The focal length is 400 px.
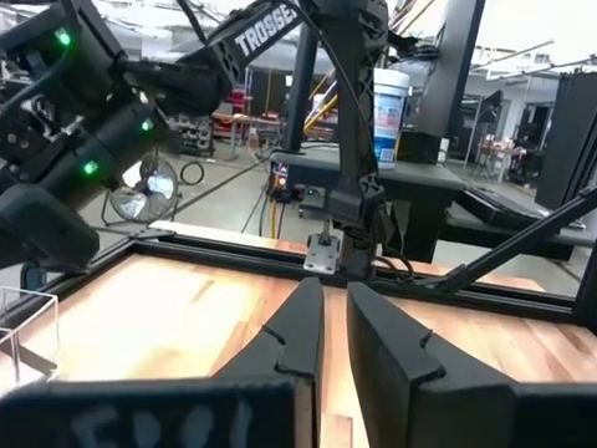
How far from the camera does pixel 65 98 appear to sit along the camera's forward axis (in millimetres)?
304

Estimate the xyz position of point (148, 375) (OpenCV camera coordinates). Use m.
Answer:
(-0.143, 0.145, 0.384)

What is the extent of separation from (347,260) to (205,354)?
0.934ft

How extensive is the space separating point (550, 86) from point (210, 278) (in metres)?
4.59

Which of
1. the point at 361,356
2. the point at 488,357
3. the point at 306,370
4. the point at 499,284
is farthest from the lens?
the point at 499,284

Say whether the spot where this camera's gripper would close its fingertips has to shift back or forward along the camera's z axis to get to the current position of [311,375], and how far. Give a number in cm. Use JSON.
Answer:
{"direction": "back", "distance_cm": 4.9}

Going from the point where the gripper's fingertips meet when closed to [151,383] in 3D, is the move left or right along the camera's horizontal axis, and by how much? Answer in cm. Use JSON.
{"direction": "left", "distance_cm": 2.5}

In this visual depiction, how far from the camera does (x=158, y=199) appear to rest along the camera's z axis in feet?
9.95

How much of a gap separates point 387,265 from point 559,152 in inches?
142.19

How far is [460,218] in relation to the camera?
916 mm

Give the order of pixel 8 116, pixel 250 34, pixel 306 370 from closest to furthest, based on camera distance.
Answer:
1. pixel 306 370
2. pixel 8 116
3. pixel 250 34

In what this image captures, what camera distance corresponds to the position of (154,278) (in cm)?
57.8

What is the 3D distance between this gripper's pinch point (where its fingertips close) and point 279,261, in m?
0.55

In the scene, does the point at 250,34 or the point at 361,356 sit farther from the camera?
the point at 250,34

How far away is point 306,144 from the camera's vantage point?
3.660 feet

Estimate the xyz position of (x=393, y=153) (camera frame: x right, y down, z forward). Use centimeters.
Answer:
(21.6, -15.9, 91.3)

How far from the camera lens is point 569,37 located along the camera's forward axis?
12.472 feet

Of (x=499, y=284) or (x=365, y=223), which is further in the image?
(x=499, y=284)

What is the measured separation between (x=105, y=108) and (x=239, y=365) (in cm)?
32.0

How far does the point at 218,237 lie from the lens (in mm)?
763

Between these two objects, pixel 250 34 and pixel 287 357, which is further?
pixel 250 34

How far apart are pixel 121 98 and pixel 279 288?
0.35 metres

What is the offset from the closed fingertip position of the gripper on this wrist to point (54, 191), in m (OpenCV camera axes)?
(-0.198, -0.045, 0.199)

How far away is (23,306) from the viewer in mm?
430

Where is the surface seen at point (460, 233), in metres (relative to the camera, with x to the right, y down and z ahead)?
(0.365, 0.021, 0.899)

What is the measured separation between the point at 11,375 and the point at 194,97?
0.28m

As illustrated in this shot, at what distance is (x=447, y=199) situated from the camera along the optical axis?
899mm
